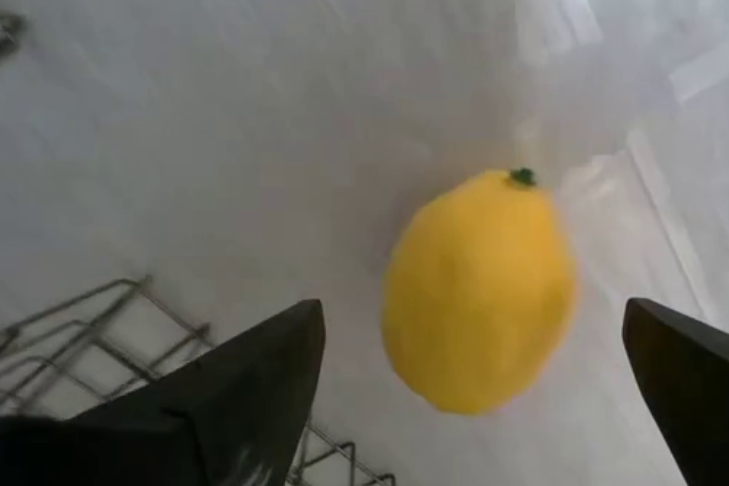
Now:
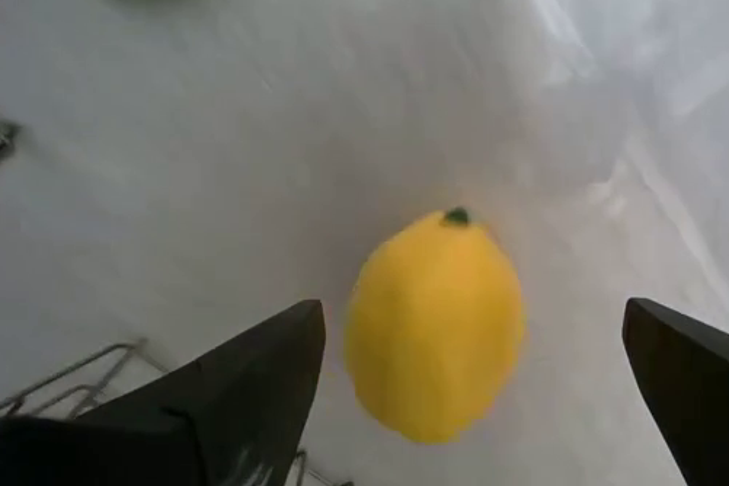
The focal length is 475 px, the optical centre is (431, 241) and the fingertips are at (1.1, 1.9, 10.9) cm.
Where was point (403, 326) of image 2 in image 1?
[459, 294]
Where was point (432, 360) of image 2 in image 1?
[492, 334]
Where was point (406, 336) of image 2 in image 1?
[462, 306]
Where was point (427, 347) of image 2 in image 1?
[484, 318]
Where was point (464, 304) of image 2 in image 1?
[529, 274]
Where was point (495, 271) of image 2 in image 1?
[560, 239]
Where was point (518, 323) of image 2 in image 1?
[573, 299]
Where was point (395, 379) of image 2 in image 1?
[448, 350]
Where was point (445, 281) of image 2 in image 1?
[510, 246]
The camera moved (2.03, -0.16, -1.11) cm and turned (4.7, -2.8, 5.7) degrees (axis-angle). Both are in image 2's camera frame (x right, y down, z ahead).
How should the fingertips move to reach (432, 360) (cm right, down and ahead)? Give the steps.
In image 1: (492, 334)
Lens distortion: small
Without the rotation = (492, 334) rotated by (-4.7, 2.8, -5.7) degrees = (528, 368)
Parallax in x = 528 - 432 = 96 px
Pixels from centre = 528 - 431 = 97 px
Depth = (focal length · move right - pixels from centre · move ahead) / parallax = (475 · 2.03 - 97 · (-1.11)) / 96 = (964.25 - (-107.67)) / 96 = 1071.92 / 96 = 11.2 cm
Right of the camera = (x - centre x) · depth / focal length = (432 - 431) · 11.2 / 475 = 0.0 cm
Down from the camera = (y - centre y) · depth / focal length = (360 - 241) · 11.2 / 475 = 2.8 cm
Offset = (right, down, depth) - fingertips = (0.0, 2.8, 11.2) - (1.1, 1.9, 10.9) = (-1.1, 0.9, 0.3) cm
Would closing now pinch that exact spot? yes
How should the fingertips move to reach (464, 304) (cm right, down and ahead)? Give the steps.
In image 1: (529, 274)
Lens distortion: small
Without the rotation = (529, 274) rotated by (-4.7, 2.8, -5.7) degrees = (559, 303)
Parallax in x = 559 - 464 = 95 px
Pixels from centre = 559 - 431 = 128 px
Depth = (focal length · move right - pixels from centre · move ahead) / parallax = (475 · 2.03 - 128 · (-1.11)) / 95 = (964.25 - (-142.08)) / 95 = 1106.33 / 95 = 11.6 cm
Right of the camera = (x - centre x) · depth / focal length = (464 - 431) · 11.6 / 475 = 0.8 cm
Down from the camera = (y - centre y) · depth / focal length = (304 - 241) · 11.6 / 475 = 1.5 cm
Offset = (right, down, depth) - fingertips = (0.8, 1.5, 11.6) - (1.1, 1.9, 10.9) = (-0.3, -0.4, 0.7) cm
Would closing now pinch that exact spot? maybe
